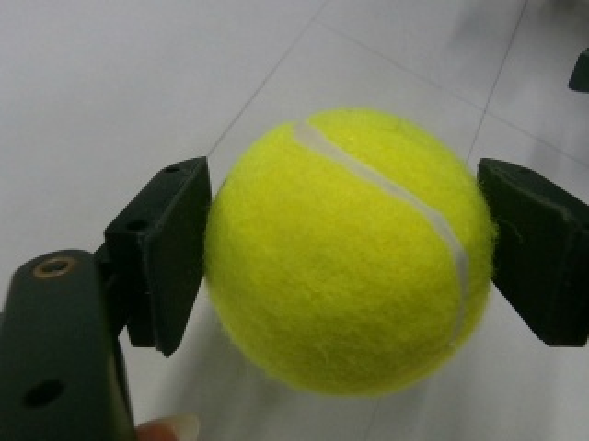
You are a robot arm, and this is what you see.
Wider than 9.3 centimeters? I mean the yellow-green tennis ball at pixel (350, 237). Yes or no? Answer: No
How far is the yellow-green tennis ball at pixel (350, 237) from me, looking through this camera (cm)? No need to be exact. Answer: 8
